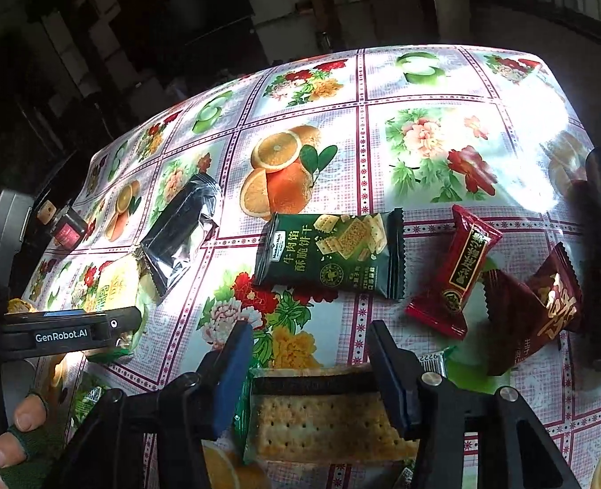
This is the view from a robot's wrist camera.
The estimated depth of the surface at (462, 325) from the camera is 0.117 metres.
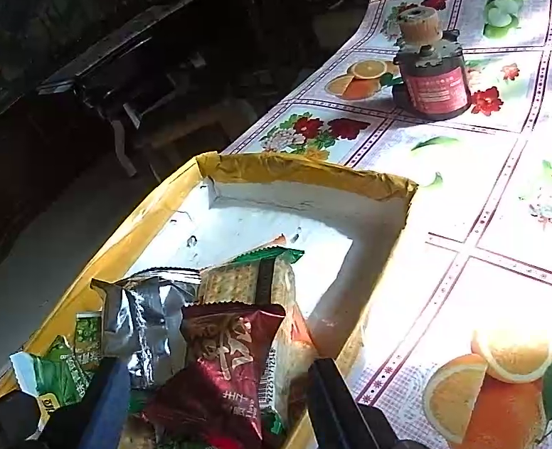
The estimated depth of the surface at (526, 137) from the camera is 0.290 metres.
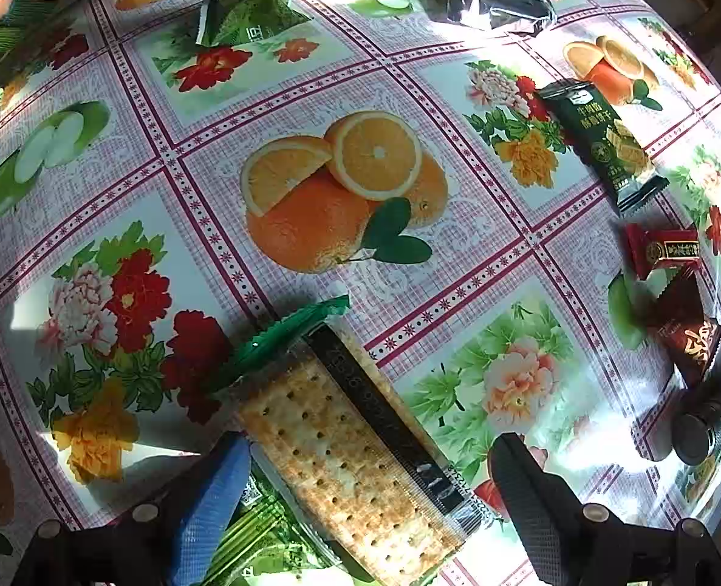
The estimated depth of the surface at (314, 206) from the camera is 0.151 metres.
